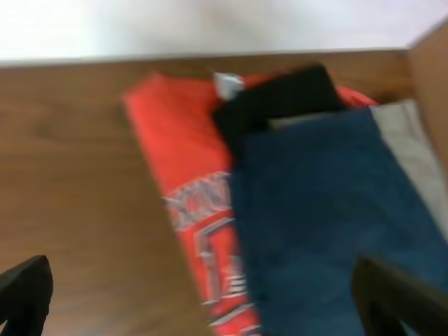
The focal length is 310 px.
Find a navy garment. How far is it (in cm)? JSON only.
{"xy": [323, 206], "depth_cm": 35.8}
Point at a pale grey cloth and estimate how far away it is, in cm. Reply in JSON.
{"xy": [426, 178], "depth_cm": 38.9}
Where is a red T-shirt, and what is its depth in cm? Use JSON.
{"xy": [184, 160], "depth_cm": 37.7}
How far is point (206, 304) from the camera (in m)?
0.350
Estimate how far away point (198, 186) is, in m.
0.373
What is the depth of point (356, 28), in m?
0.415
